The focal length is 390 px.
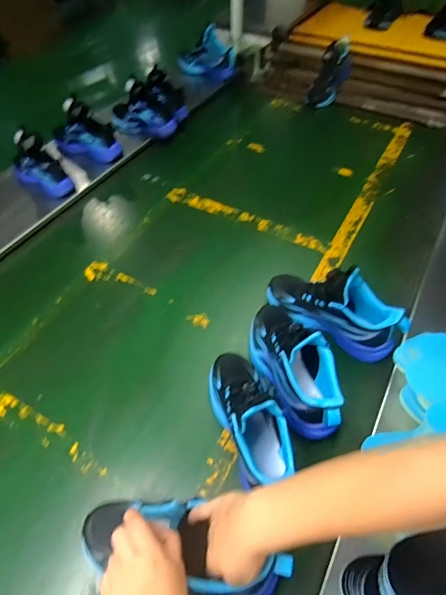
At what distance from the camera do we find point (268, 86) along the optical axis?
4.668ft

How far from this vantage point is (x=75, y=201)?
0.95m

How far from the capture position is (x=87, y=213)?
904 mm

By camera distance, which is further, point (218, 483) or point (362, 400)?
point (362, 400)

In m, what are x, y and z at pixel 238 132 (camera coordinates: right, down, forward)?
(0.050, -0.518, 1.224)

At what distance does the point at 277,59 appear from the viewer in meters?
1.48

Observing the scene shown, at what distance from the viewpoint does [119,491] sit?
53.8 centimetres

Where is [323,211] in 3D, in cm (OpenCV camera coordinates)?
(26.9, -23.1, 104.5)

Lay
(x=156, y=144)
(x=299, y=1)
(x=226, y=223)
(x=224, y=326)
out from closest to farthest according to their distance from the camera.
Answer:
(x=224, y=326) → (x=226, y=223) → (x=156, y=144) → (x=299, y=1)

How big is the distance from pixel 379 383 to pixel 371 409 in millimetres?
49

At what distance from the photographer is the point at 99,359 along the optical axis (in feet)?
2.18

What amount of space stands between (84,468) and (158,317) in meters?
0.28

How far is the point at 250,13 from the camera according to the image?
2.25m

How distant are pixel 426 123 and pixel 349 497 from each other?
1.33 m

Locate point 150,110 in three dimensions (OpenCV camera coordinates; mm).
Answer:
(-201, -516, 1081)

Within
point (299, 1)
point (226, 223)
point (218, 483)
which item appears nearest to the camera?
point (218, 483)

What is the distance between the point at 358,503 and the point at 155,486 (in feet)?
1.10

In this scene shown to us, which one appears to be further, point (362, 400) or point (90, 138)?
point (90, 138)

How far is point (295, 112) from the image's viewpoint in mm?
1305

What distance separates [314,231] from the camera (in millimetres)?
1048

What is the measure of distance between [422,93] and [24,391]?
1433 mm

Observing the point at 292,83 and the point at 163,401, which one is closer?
the point at 163,401

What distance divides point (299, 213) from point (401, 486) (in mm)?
908
